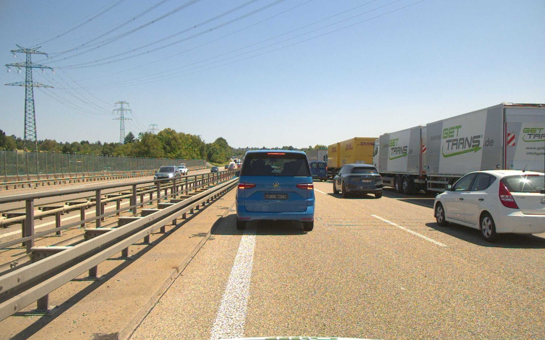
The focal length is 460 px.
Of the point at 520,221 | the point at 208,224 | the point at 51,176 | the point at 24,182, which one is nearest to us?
the point at 520,221

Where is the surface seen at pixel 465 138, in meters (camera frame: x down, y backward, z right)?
(-1.13, -18.69, 7.71)

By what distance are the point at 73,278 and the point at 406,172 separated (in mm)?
24103

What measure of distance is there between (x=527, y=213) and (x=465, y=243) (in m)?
1.33

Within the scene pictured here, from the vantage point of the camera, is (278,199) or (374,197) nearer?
(278,199)

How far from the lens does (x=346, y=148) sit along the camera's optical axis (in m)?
45.9

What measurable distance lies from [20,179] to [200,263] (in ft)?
145

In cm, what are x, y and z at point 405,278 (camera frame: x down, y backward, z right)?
(149, -640, 179)

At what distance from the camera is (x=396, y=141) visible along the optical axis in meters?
28.4

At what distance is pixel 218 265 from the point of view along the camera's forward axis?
713 centimetres

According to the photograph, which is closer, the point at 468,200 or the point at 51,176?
the point at 468,200

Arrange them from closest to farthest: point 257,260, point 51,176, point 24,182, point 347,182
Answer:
point 257,260
point 347,182
point 24,182
point 51,176

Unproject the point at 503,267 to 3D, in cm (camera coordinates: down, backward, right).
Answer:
(150, -724, 358)

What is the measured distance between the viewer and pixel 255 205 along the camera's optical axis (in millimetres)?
10359

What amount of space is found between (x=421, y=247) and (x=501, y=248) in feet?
5.20

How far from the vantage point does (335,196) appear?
24086 mm

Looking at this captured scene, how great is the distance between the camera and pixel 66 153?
5609 cm

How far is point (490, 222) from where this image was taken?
971cm

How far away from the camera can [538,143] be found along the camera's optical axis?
1575 cm

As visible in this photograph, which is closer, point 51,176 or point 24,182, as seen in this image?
point 24,182

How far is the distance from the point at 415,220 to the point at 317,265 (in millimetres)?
7313

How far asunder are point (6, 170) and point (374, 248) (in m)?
42.8

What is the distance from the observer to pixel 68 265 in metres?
4.25
